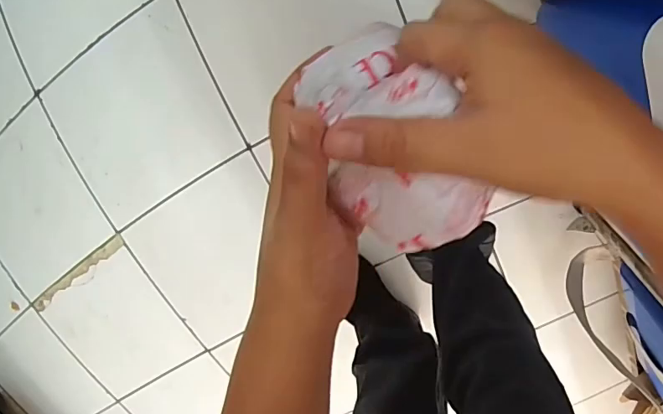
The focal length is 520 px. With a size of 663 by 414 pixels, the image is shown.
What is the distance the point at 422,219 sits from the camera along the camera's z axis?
22.7cm

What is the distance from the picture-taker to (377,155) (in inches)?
7.57

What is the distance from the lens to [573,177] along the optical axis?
0.570 feet

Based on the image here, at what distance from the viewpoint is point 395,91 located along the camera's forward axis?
0.696 feet

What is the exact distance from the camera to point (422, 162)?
191mm

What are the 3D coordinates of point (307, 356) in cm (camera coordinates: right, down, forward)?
(-1.4, 6.9, 23.9)

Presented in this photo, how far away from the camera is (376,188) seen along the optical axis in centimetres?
22.1

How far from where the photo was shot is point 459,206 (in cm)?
21.9

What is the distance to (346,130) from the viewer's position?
0.193m

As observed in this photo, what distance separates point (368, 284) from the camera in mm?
938
